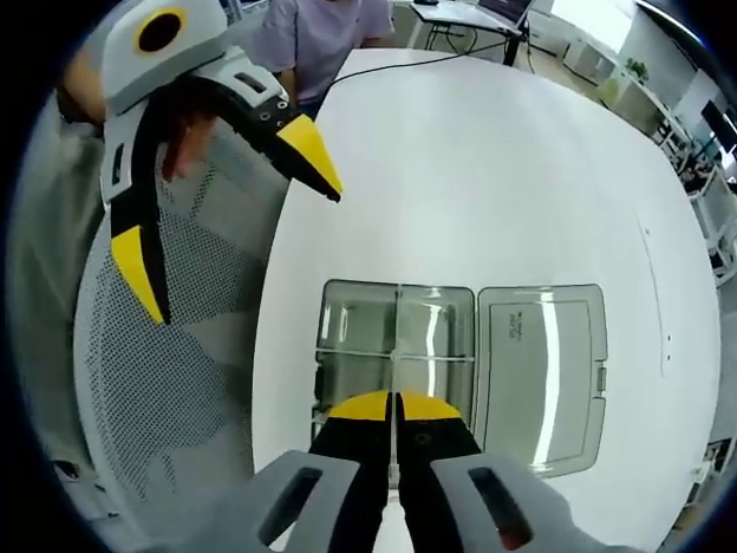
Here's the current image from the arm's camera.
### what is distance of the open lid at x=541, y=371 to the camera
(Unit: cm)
15.3

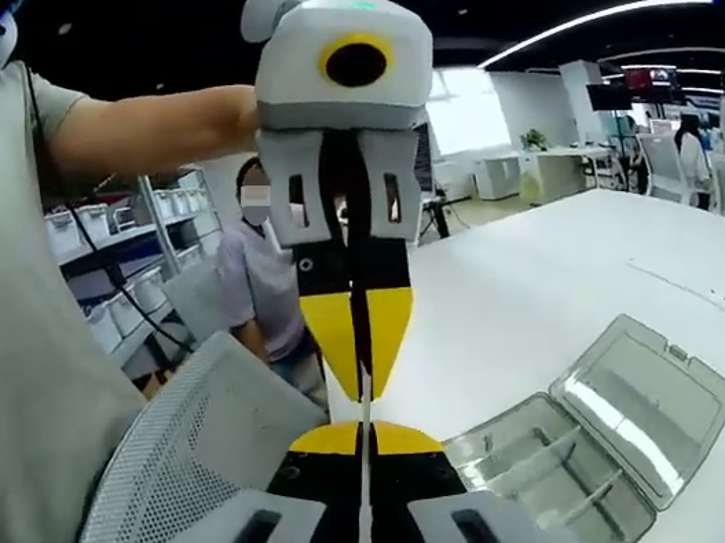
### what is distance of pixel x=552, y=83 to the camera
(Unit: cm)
376.5

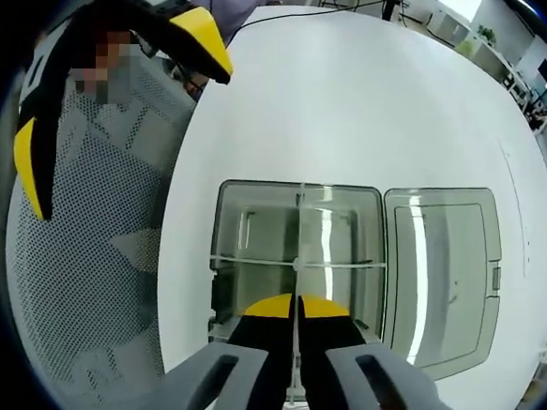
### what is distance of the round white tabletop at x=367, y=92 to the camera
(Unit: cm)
22.1

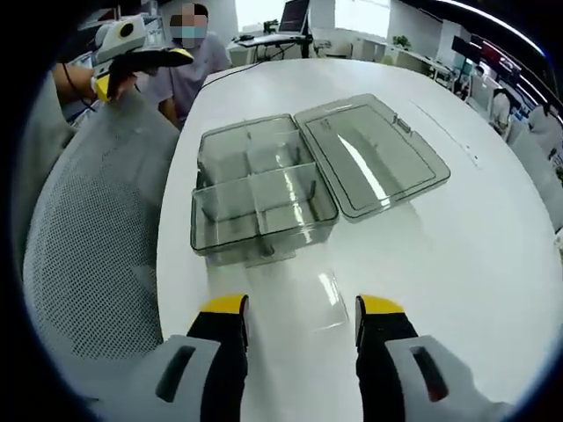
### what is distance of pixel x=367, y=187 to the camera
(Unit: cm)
15.6

